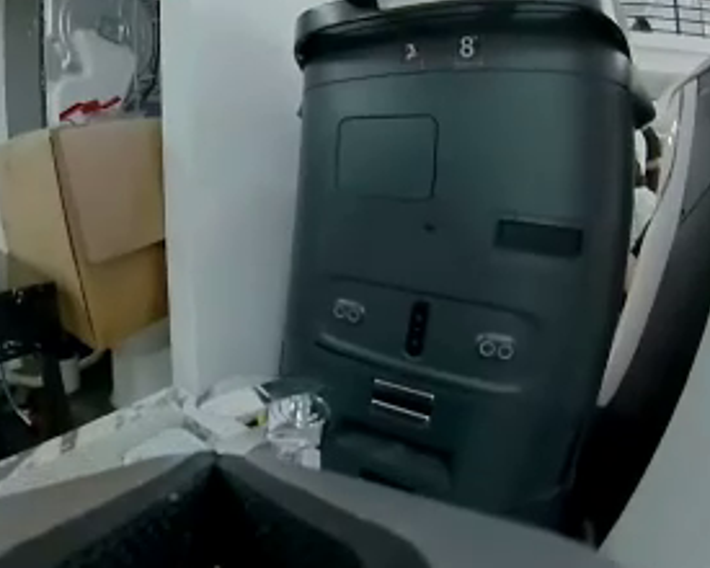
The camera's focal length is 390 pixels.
Estimate the distance from the camera to pixel (6, 365). Roughly is fine. Spell it out. Answer: ninety centimetres
which is deeper pixel (298, 55) or pixel (233, 432) Answer: pixel (298, 55)
Of the two, pixel (94, 313) and pixel (360, 24), which one is farther back? Answer: pixel (94, 313)
Give me the depth of pixel (491, 478). Roughly is fine. Spell it out. Answer: sixty-two centimetres
